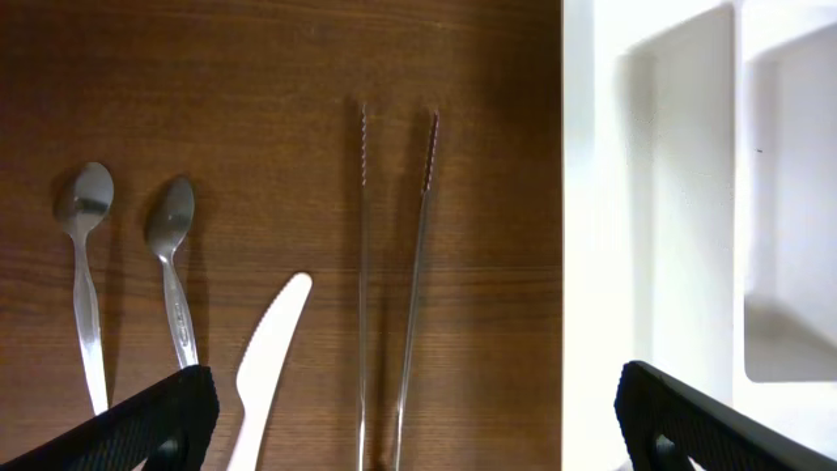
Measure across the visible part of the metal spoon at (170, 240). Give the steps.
Actual size ≈ 8.5 cm
Edge pixels: (169, 186), (172, 339)
Apparent size = √((172 − 169)² + (339 − 186)²) = 153 px
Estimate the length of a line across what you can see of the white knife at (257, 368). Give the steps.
Actual size ≈ 2.3 cm
Edge pixels: (240, 363), (279, 375)
Apparent size = √((279 − 240)² + (375 − 363)²) = 41 px
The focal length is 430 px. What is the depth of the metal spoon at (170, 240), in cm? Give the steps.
Depth = focal length × actual size ÷ apparent size = 430 × 8.5 ÷ 153 = 23.9 cm
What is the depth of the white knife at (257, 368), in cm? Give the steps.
Depth = focal length × actual size ÷ apparent size = 430 × 2.3 ÷ 41 = 24.1 cm
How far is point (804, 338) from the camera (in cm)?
24.9
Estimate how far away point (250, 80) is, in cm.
24.0
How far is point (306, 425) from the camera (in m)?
0.24
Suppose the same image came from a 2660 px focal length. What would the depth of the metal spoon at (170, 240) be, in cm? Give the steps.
Depth = focal length × actual size ÷ apparent size = 2660 × 8.5 ÷ 153 = 147.8 cm
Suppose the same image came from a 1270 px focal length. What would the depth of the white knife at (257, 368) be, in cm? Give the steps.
Depth = focal length × actual size ÷ apparent size = 1270 × 2.3 ÷ 41 = 71.2 cm
